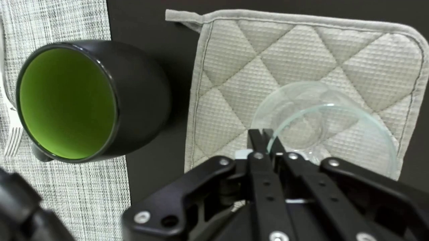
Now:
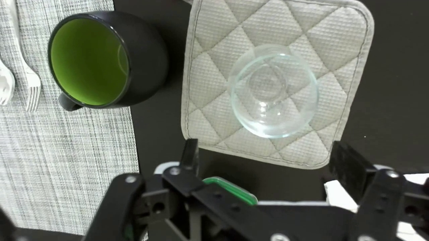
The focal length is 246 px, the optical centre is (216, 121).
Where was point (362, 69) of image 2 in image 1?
[418, 110]
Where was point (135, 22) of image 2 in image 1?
[130, 54]
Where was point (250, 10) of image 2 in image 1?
[271, 39]
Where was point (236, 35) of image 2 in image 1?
[253, 68]
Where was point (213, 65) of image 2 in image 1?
[225, 103]
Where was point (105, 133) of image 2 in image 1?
[94, 183]
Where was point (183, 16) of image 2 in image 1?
[191, 47]
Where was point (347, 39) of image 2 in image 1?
[396, 72]
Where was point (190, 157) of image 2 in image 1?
on the gripper
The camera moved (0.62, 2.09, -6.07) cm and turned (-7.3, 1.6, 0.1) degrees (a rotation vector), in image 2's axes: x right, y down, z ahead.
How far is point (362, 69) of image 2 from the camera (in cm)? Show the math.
Match in image 1: (418, 110)
Lens distortion: small
With the camera's turn undone = (418, 110) rotated by (7.3, -1.6, -0.1) degrees = (409, 78)
Disparity in x = 409 - 362 = 47 px
Pixels from centre = 409 - 216 = 193 px
Depth = (focal length * move right - pixels from centre * move ahead) / disparity = (246 * 0.62 - 193 * (-6.07)) / 47 = (152.52 - (-1171.51)) / 47 = 1324.03 / 47 = 28.2 cm
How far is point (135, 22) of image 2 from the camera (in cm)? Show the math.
Match in image 1: (130, 54)
Lens distortion: small
With the camera's turn undone = (130, 54) rotated by (7.3, -1.6, -0.1) degrees = (118, 18)
Disparity in x = 118 - 135 = -17 px
Pixels from centre = 118 - 216 = -98 px
Depth = (focal length * move right - pixels from centre * move ahead) / disparity = (246 * 0.62 - (-98) * (-6.07)) / (-17) = (152.52 - 594.86) / (-17) = -442.34 / (-17) = 26.0 cm
